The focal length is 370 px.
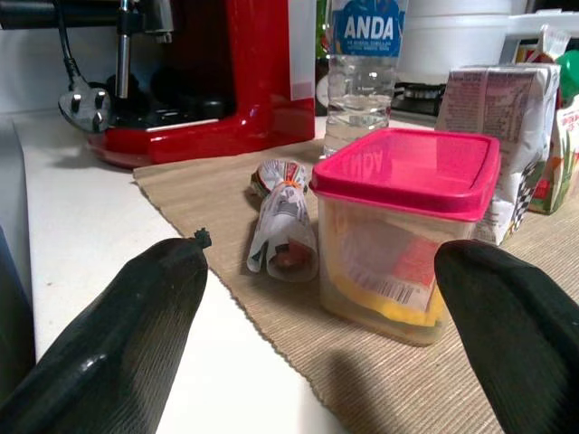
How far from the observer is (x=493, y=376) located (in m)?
0.076

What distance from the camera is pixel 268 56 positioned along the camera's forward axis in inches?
15.10

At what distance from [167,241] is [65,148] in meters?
0.448

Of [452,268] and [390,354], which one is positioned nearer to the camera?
[452,268]

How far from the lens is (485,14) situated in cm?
53.1

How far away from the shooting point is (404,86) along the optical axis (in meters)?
0.629

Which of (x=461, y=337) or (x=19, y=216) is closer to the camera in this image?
(x=461, y=337)

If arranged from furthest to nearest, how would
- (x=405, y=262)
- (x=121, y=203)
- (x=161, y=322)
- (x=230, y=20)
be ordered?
(x=230, y=20) > (x=121, y=203) > (x=405, y=262) > (x=161, y=322)

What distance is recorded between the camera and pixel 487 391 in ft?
0.258

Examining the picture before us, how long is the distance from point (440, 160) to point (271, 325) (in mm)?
101

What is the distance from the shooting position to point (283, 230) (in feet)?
0.618

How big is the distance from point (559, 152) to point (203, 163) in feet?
0.962

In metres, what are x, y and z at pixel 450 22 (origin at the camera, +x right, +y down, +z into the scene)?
(0.229, -0.285, 0.533)

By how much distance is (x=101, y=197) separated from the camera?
0.310 meters

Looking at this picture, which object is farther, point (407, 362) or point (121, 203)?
point (121, 203)

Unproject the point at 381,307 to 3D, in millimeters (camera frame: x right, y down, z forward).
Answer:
(36, 36, 147)

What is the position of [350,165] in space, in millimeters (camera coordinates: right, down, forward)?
(23, -21, 149)

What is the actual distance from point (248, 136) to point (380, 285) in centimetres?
29.2

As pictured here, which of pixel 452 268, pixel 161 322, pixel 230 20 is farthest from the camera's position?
pixel 230 20

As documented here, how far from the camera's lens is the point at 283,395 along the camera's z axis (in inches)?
5.10

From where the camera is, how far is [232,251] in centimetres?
21.7

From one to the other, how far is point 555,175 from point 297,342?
20.7 cm

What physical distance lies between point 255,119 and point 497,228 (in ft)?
0.884
